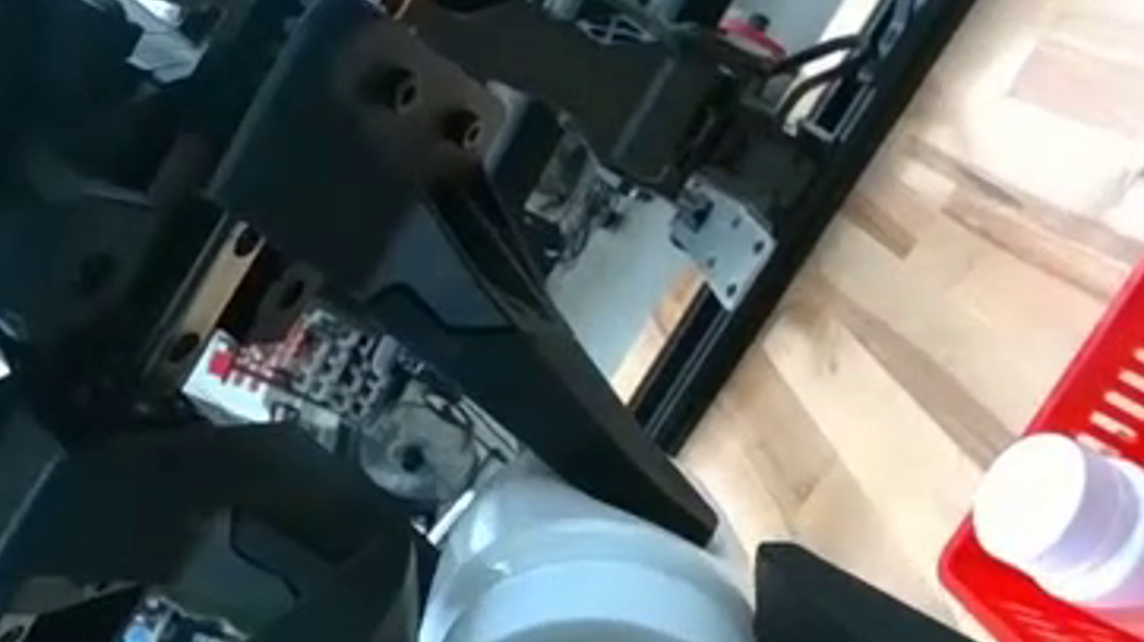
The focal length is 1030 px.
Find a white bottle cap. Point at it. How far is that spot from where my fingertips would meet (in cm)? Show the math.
Where the fingertips would meet: at (591, 586), depth ≈ 11.0 cm
White bottle cap: at (1050, 510), depth ≈ 26.5 cm
Forward = object depth - fingertip depth = 26.5 - 11.0 = 15.5 cm
Right of the fingertips ≈ 13.4 cm
Down from the fingertips ≈ 0.8 cm
Straight-line distance = √(forward² + right² + down²) = √(15.5² + 13.4² + 0.8²) = 20.5 cm
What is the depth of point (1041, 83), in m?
0.462
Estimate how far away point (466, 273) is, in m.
0.138
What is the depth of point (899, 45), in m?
0.554
